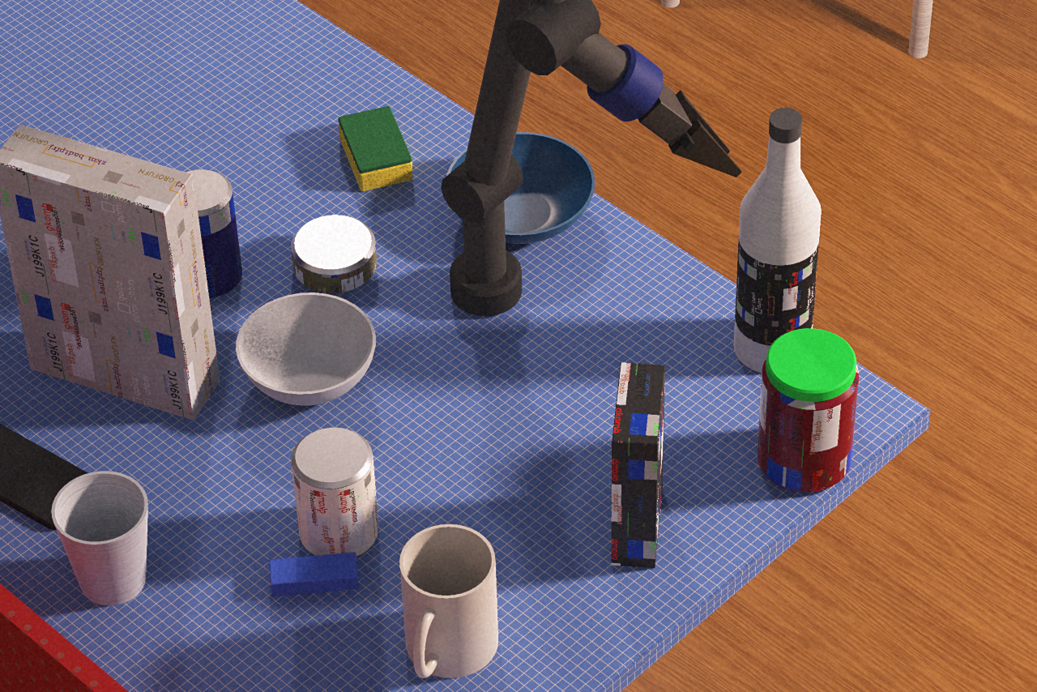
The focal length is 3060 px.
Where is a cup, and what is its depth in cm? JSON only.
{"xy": [104, 534], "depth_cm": 281.8}
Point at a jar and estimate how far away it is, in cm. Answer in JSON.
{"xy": [808, 410], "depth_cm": 278.6}
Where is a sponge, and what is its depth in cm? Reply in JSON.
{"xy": [375, 148], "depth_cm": 316.7}
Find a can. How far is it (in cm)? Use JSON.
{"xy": [334, 254], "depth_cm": 305.7}
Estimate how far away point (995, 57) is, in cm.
448.5
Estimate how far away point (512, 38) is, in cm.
254.1
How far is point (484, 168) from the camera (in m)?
2.904
